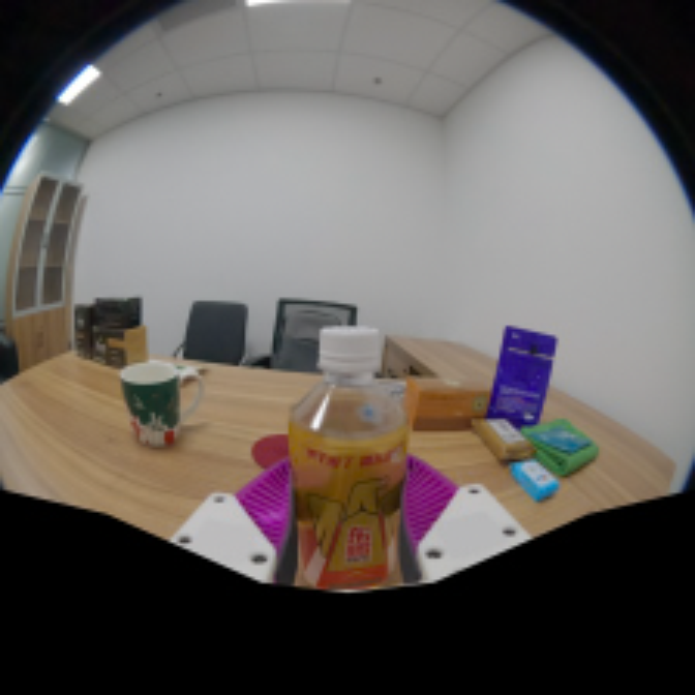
please estimate depth for the point at (x=426, y=187)
Reply in plain English.
Answer: By my estimate, the point at (x=426, y=187) is 1.65 metres from the camera.
please estimate depth for the point at (x=228, y=280)
Reply in plain English.
Answer: By my estimate, the point at (x=228, y=280) is 1.58 metres from the camera.
please estimate depth for the point at (x=439, y=392)
Reply in plain English.
Answer: By my estimate, the point at (x=439, y=392) is 0.42 metres from the camera.
please estimate depth for the point at (x=259, y=249)
Reply in plain English.
Answer: By my estimate, the point at (x=259, y=249) is 1.57 metres from the camera.
please estimate depth for the point at (x=435, y=231)
Reply in plain English.
Answer: By my estimate, the point at (x=435, y=231) is 1.72 metres from the camera.
please estimate depth for the point at (x=420, y=274)
Reply in plain English.
Answer: By my estimate, the point at (x=420, y=274) is 1.76 metres from the camera.
